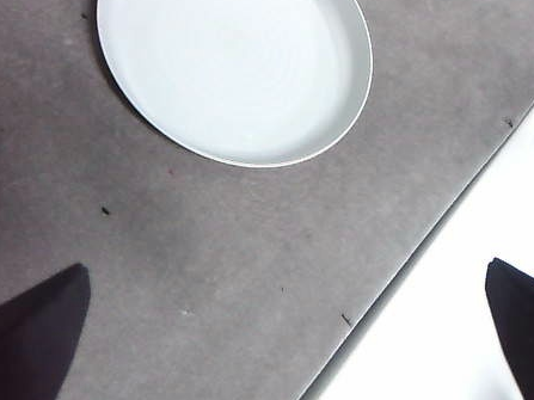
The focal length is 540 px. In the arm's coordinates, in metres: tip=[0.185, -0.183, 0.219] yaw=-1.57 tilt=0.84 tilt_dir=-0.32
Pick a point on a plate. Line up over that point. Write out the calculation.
Plate: pixel (347, 55)
Spot straight below the gripper: (171, 345)
Gap right in the picture ~ 0.107 m
Gap up in the picture ~ 0.201 m
Picture right, in the arm's axes = (cos(yaw), sin(yaw)) = (cos(-1.57), sin(-1.57)) = (0.001, -1.000)
Picture up, in the arm's axes = (-sin(yaw), cos(yaw)) = (1.000, 0.001)
Move = gap right * picture right + gap up * picture up = 0.107 * (0.001, -1.000) + 0.201 * (1.000, 0.001) = (0.201, -0.107) m
New position = tip + move = (0.185, -0.183) + (0.201, -0.107) = (0.386, -0.290) m
Distance to move = sqrt(0.201**2 + (-0.107)**2) = 0.228 m
Lined up to begin with (within 0.02 m)? 0.228 >= 0.02, so no
